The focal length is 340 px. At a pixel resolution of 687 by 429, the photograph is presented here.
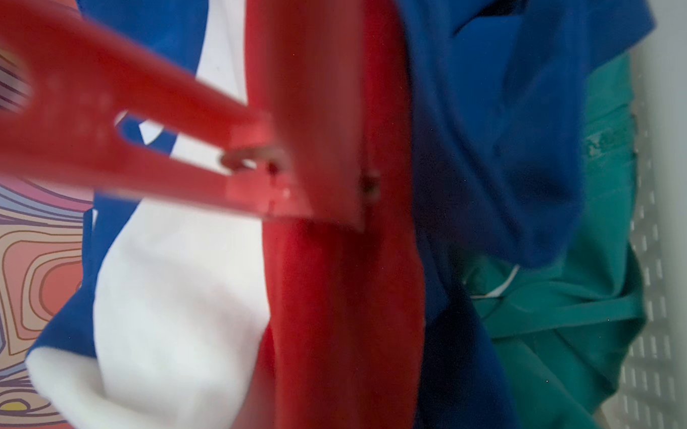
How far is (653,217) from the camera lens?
10.6 cm

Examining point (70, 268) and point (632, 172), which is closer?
point (632, 172)

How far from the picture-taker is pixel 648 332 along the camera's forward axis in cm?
11.2

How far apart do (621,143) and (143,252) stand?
0.167 metres

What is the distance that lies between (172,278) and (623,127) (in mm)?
156

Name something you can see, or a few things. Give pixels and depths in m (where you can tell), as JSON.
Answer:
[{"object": "white perforated bin", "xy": [678, 277], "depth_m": 0.095}, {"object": "red clothespin", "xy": [90, 120]}]

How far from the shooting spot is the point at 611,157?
11.7 cm

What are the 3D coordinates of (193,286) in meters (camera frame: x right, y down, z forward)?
(-0.049, 0.022, 0.109)

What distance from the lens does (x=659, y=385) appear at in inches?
4.13

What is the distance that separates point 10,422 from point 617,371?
2.479ft

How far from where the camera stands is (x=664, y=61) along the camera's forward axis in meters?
0.106

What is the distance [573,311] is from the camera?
12.3 cm

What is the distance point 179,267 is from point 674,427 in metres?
0.147

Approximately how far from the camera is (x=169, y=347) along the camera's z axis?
4.00 inches

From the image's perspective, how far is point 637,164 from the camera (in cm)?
11.4

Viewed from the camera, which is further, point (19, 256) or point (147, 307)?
point (19, 256)

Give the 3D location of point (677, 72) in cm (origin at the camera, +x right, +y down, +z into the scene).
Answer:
(9.6, -3.9, 10.3)

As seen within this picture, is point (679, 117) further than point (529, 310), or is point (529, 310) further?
point (529, 310)
